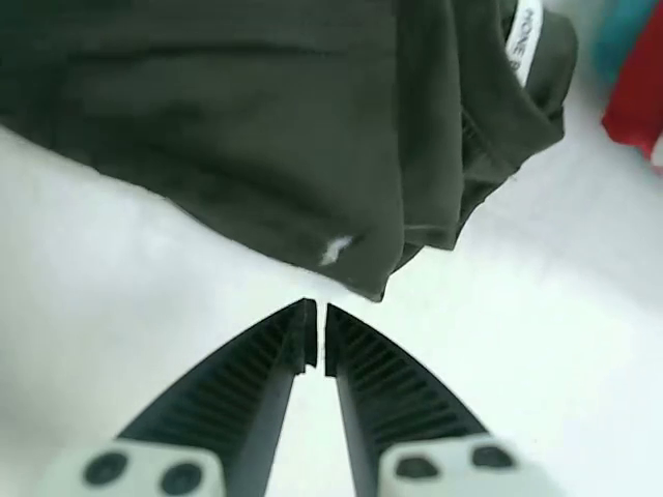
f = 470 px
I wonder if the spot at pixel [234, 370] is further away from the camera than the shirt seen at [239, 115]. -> No
